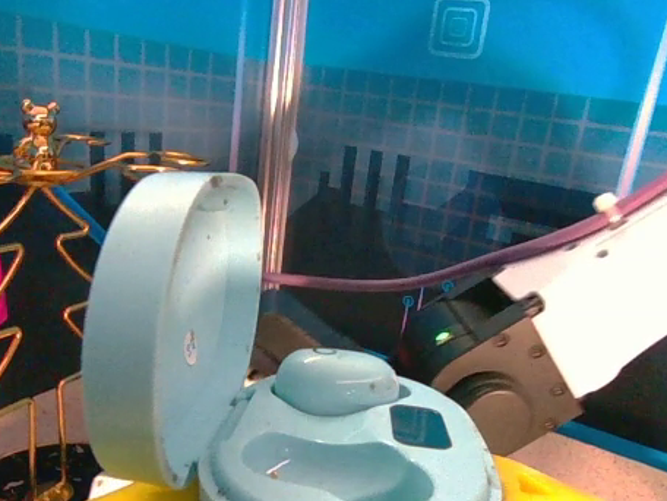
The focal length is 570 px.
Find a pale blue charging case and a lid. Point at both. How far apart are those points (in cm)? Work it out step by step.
Pale blue charging case: at (348, 481), depth ≈ 7.0 cm
Lid: at (141, 356), depth ≈ 5.4 cm
Difference in the image plane ≈ 2.6 cm
Depth difference = 7.0 − 5.4 = 1.6 cm
Total distance = √(difference in the image plane² + depth difference²) = √(2.6² + 1.6²) = 3.1 cm
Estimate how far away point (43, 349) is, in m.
0.643
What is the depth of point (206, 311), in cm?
8.9
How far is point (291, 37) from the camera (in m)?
0.835
